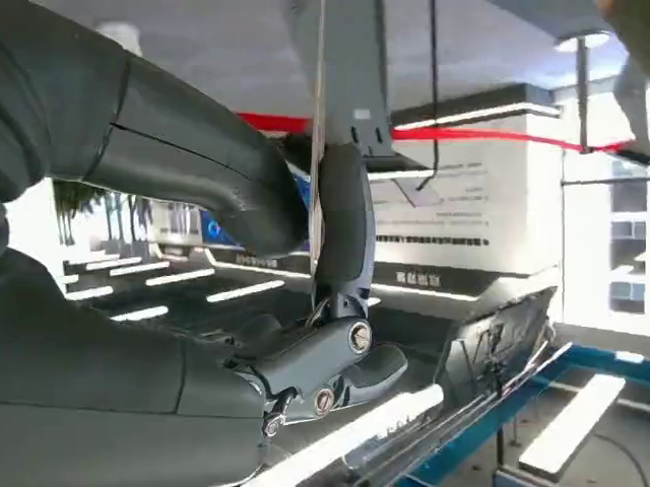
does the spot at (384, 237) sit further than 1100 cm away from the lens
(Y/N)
N

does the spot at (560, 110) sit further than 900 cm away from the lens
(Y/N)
N

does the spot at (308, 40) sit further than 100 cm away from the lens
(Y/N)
Y

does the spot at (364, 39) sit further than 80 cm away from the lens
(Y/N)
Y

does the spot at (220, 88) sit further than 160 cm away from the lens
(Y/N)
Y

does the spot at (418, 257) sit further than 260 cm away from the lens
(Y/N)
Y

